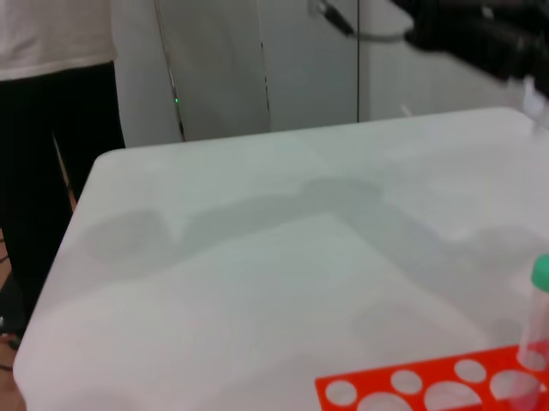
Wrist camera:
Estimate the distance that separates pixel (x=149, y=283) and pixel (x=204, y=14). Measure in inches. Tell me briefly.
Pixel (x=149, y=283) and pixel (x=204, y=14) are 46.7in apart.
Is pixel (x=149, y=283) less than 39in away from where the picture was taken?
Yes
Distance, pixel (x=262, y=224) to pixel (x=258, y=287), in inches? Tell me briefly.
The straight-line distance between pixel (x=262, y=224) and pixel (x=258, y=287) is 3.8in.
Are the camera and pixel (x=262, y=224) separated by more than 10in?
Yes
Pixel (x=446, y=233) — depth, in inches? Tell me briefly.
In camera coordinates, pixel (x=446, y=233) has a depth of 19.9in.
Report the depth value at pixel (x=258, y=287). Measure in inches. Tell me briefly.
Along the camera's viewing axis, pixel (x=258, y=287) is 17.8in out.
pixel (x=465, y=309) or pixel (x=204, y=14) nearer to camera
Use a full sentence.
In this photo, of pixel (x=465, y=309) and pixel (x=204, y=14), the one closer to the camera is pixel (x=465, y=309).
